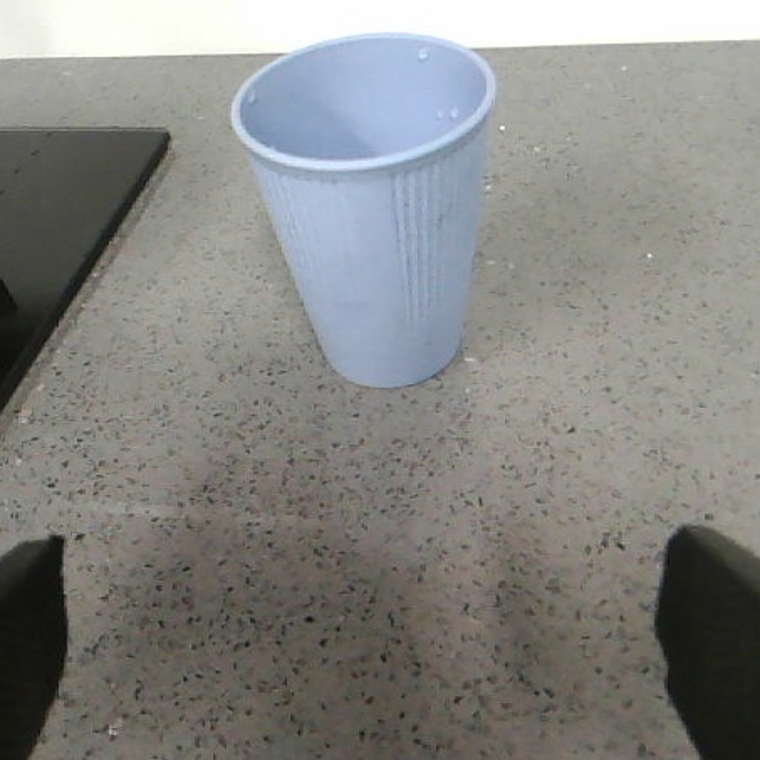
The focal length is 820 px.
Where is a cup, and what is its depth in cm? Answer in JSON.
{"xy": [373, 205], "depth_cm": 24.4}
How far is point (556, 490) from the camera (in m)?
0.275
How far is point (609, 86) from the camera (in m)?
0.453
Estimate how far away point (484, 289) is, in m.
0.350
